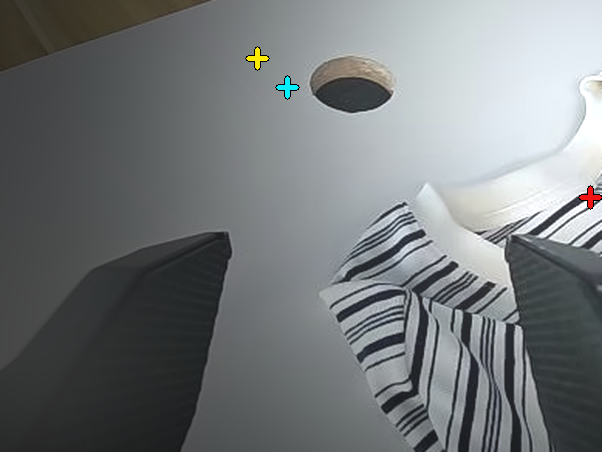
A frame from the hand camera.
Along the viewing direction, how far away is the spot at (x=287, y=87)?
~27.0 centimetres
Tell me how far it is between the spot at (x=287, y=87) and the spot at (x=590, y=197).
~17.2 centimetres
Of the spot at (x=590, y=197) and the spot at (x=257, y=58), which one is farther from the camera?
the spot at (x=257, y=58)
